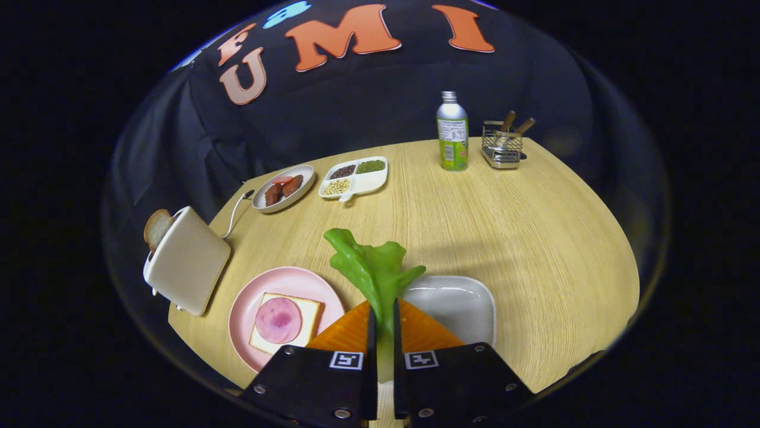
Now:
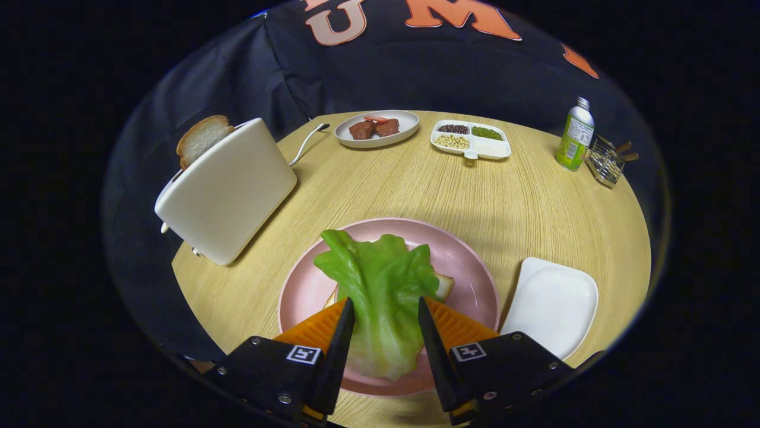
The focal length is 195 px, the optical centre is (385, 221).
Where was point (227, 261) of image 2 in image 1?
[200, 312]
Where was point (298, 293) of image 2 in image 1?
[242, 331]
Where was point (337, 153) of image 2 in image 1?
[257, 219]
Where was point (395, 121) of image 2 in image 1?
[299, 177]
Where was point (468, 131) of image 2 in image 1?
[354, 170]
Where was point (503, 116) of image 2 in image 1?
[400, 138]
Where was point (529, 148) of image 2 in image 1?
[414, 164]
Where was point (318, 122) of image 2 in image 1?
[245, 189]
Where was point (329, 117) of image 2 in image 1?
[254, 181]
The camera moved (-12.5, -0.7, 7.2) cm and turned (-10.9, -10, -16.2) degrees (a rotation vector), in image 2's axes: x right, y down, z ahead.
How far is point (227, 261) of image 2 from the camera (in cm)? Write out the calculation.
Same point in image 1: (200, 312)
Lens distortion: too large to triangulate
Depth by eye ≈ 22.0 cm
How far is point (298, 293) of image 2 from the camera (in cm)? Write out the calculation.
Same point in image 1: (242, 331)
Lens distortion: too large to triangulate
Depth by eye ≈ 17.2 cm
